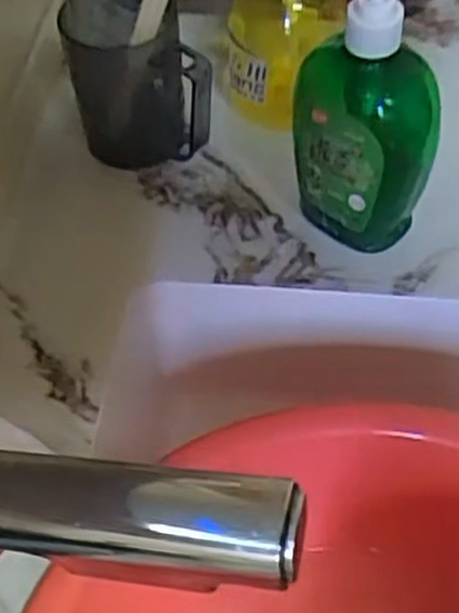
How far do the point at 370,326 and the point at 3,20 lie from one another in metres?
0.415

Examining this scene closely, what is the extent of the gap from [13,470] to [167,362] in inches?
13.66

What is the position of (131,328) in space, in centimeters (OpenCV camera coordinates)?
(-6.7, 1.6, 58.7)

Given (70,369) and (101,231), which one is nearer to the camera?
(70,369)

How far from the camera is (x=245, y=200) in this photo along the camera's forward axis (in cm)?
61.7

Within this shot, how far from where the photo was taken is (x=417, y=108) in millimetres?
516

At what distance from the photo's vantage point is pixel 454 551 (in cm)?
49.7

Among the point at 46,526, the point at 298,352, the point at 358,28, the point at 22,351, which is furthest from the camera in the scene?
the point at 298,352

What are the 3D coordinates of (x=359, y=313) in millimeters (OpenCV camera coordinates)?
(87, 5, 568)

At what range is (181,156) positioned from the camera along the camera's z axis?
64.1 centimetres

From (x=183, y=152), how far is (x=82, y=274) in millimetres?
128

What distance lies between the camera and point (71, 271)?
579mm

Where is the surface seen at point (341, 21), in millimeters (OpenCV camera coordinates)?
(87, -217, 695)

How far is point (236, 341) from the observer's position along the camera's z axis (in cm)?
58.9

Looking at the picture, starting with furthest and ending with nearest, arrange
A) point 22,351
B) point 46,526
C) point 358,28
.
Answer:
point 22,351 > point 358,28 > point 46,526

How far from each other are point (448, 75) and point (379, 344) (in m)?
0.243

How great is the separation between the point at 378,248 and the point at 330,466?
6.43 inches

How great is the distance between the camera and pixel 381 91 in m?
0.500

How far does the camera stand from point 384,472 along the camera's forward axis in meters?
0.491

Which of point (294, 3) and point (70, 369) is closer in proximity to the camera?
point (70, 369)

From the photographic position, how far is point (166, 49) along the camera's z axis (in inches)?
22.99

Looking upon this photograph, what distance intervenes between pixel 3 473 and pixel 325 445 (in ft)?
0.885

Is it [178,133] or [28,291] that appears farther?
[178,133]
